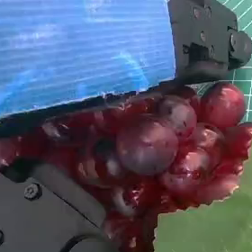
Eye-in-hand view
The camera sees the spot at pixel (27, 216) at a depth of 7.8 cm.
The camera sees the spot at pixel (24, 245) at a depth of 7.7 cm.
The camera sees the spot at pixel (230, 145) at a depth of 12.7 cm.
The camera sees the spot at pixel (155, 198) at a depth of 11.8 cm.
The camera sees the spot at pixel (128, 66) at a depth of 7.6 cm.
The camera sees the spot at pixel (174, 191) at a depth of 11.6 cm.
